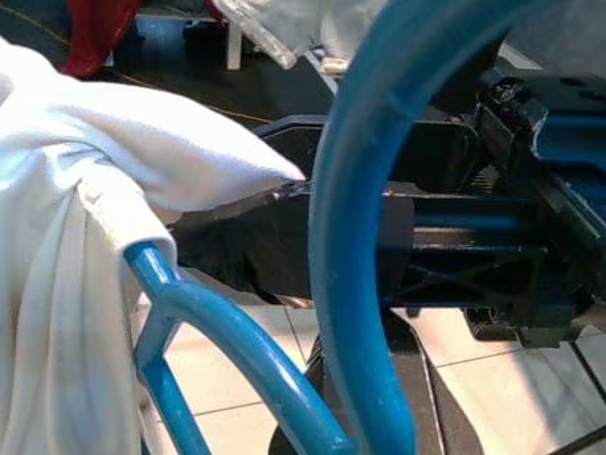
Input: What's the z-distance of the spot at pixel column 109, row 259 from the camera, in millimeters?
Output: 111 mm
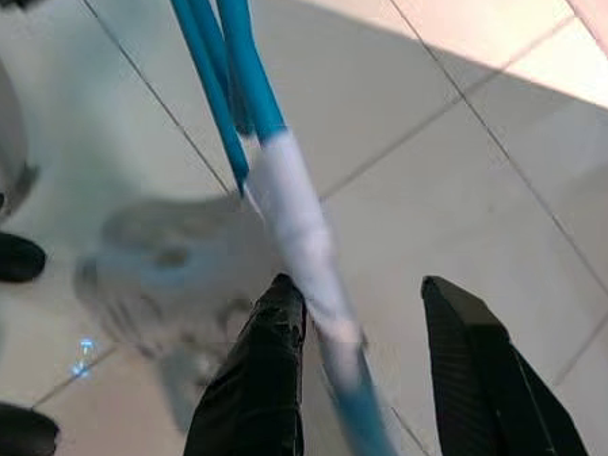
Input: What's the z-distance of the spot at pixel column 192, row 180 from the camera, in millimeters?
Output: 831 mm
